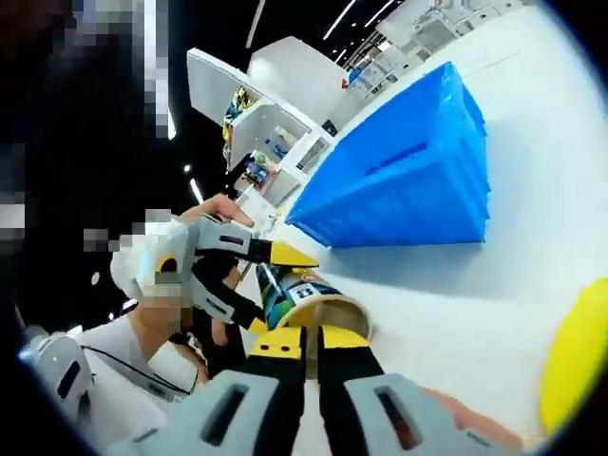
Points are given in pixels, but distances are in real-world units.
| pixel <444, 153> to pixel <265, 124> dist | 136.4 cm |
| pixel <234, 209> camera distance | 20.3 cm |
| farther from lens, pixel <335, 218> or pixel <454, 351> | pixel <335, 218> |
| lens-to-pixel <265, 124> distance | 119.0 cm |
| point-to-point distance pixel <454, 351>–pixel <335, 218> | 14.0 cm |
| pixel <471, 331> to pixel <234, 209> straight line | 22.7 cm |
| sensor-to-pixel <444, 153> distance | 6.5 cm |
